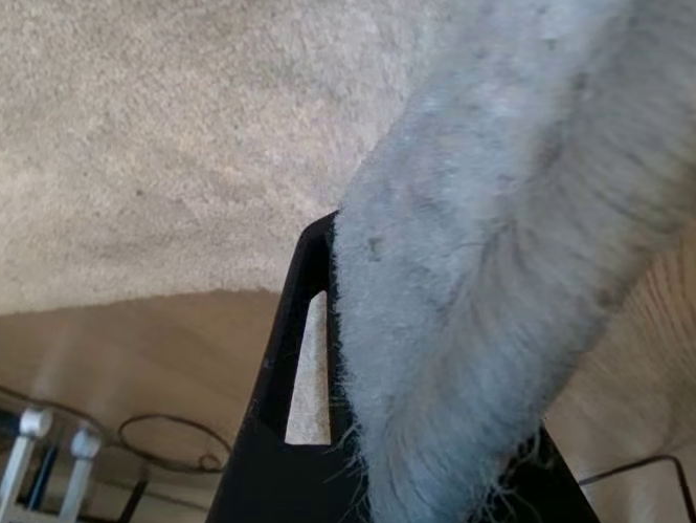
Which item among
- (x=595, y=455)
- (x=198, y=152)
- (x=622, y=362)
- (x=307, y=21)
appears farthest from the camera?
(x=595, y=455)

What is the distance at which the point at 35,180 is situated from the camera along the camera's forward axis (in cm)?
33.1

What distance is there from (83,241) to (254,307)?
0.372 feet

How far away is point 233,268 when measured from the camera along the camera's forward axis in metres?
0.384

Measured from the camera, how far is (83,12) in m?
0.225

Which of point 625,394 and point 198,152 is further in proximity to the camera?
point 625,394

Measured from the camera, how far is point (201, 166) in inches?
11.73

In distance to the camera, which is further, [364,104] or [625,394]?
[625,394]

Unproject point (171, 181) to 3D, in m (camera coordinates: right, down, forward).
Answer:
(-0.081, -0.037, 0.312)

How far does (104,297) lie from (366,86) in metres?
0.293

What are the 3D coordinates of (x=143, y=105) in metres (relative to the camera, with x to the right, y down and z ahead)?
(-0.080, -0.061, 0.266)

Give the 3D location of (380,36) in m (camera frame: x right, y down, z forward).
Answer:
(0.010, -0.071, 0.218)

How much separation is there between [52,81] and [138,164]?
0.179 ft

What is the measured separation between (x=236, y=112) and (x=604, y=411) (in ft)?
1.190

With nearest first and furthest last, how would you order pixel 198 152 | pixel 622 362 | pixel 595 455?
pixel 198 152, pixel 622 362, pixel 595 455

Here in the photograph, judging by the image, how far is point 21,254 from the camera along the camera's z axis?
1.363 ft

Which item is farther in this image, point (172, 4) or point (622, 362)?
point (622, 362)

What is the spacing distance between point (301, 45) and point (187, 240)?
16.3cm

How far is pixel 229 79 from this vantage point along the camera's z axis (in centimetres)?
24.6

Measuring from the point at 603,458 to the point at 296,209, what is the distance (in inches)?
15.91

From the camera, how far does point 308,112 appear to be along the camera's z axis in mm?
257

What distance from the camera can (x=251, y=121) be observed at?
0.265 meters

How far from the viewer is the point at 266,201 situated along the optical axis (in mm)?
317
